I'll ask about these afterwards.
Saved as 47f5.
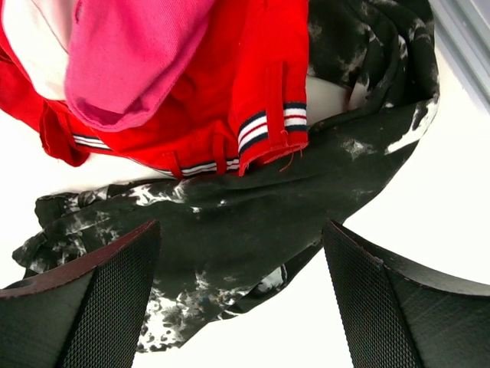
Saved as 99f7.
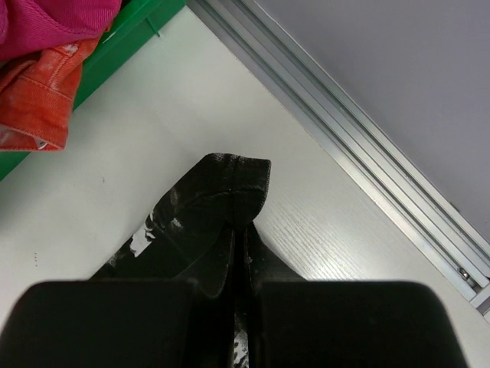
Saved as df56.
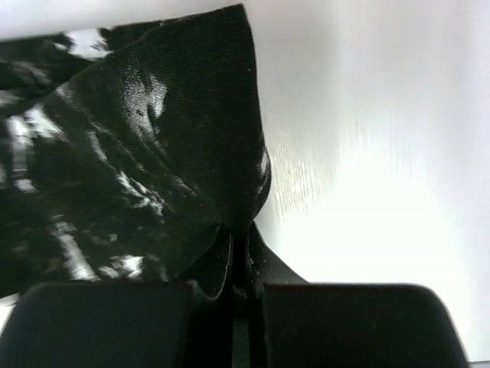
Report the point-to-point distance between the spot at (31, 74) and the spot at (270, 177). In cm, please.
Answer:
They're about 22.8 cm apart.
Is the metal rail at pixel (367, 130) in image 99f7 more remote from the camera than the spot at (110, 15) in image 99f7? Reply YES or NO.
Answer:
YES
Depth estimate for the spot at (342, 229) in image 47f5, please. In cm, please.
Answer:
12.9 cm from the camera.
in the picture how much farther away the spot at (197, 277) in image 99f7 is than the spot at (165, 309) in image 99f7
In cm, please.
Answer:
4.8 cm behind.
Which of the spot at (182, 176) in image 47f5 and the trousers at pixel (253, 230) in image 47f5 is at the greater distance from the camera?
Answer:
the spot at (182, 176) in image 47f5
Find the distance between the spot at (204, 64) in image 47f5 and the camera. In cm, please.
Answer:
The depth is 32.3 cm.
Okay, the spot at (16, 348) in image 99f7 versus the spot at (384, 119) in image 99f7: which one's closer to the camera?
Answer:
the spot at (16, 348) in image 99f7
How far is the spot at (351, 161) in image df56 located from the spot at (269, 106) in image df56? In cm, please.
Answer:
Roughly 9.2 cm in a straight line.
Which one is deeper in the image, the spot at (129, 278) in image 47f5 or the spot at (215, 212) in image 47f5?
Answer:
The more distant is the spot at (215, 212) in image 47f5.
